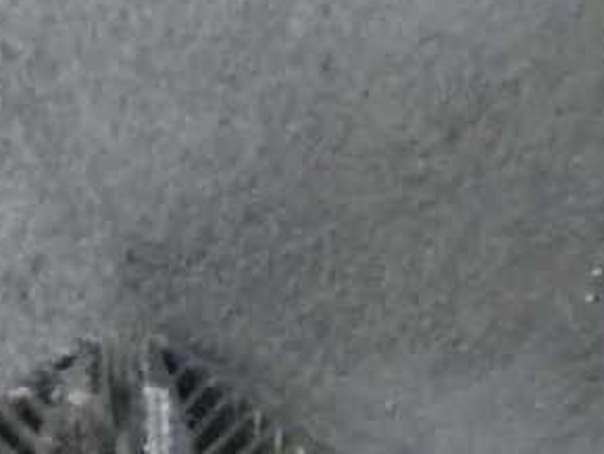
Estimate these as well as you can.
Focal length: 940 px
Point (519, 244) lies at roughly 12.6 cm from the camera.
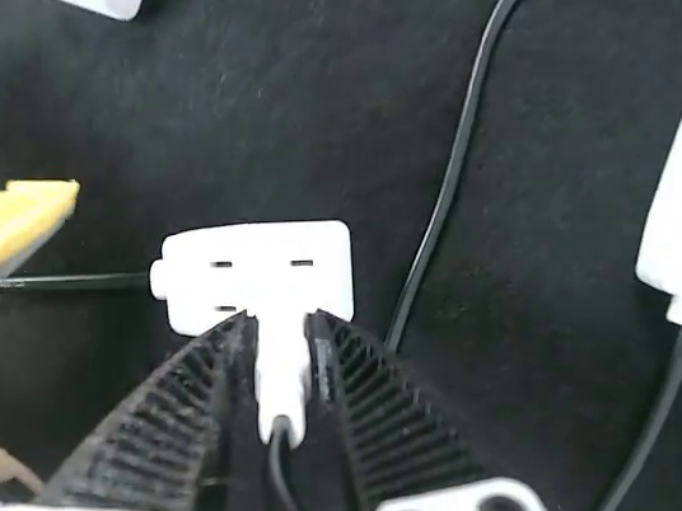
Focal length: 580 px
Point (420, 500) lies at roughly 8.0 cm from the camera.
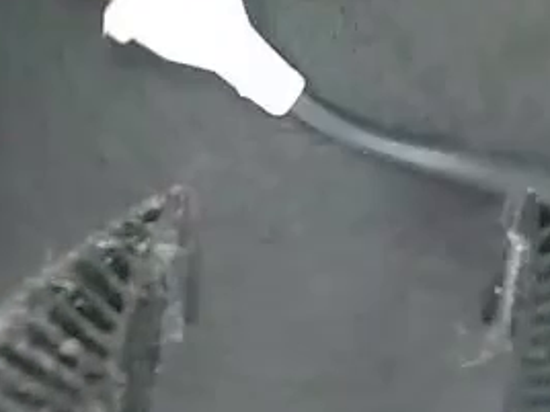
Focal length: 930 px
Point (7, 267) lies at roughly 20.1 cm from the camera.
